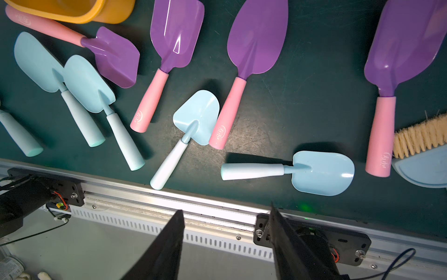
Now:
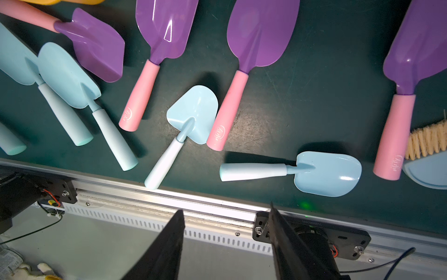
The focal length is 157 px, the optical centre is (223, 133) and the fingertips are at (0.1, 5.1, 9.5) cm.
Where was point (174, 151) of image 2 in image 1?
[178, 152]
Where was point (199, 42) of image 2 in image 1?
[203, 53]
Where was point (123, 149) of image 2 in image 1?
[131, 150]
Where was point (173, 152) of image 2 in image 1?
[177, 153]
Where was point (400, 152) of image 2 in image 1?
[387, 150]
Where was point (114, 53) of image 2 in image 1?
[130, 63]
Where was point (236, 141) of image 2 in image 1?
[236, 142]
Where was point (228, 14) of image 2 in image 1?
[228, 29]
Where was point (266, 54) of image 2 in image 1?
[262, 62]
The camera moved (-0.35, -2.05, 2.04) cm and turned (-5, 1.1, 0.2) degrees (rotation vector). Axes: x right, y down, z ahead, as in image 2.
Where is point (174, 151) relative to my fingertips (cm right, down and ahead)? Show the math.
In image 1: (178, 152)
Lens distortion: small
Without the rotation = (178, 152) rotated by (5, -1.1, -0.2) degrees = (175, 138)
Shift in y = 138 − 151 = -13 px
Pixels from centre = 138 − 133 = 5 px
Depth = (focal length × move down − pixels from centre × move ahead) / shift = (157 × (-2.05) − 5 × 2.04) / (-13) = (-321.85 − 10.2) / (-13) = -332.05 / (-13) = 25.5 cm
Right of the camera = (x − centre x) × depth / focal length = (174 − 223) × 25.5 / 157 = -8.0 cm
Down from the camera = (y − centre y) × depth / focal length = (151 − 133) × 25.5 / 157 = 2.9 cm
Offset = (right, down, depth) − fingertips = (-8.0, 2.9, 25.5) − (0.1, 5.1, 9.5) = (-8.1, -2.2, 16.0) cm
Between the fingers? no
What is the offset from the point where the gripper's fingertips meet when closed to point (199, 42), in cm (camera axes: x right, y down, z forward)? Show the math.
In image 1: (203, 53)
Lens distortion: small
Without the rotation = (203, 53) rotated by (5, -1.1, -0.2) degrees = (199, 35)
Shift in y = 35 − 42 = -7 px, too small to triangulate
Depth by eye ≈ 20.0 cm
Right of the camera ≈ -3.0 cm
Down from the camera ≈ -10.7 cm
Offset = (right, down, depth) − fingertips = (-3.0, -10.7, 20.0) − (0.1, 5.1, 9.5) = (-3.1, -15.8, 10.5) cm
Between the fingers? no
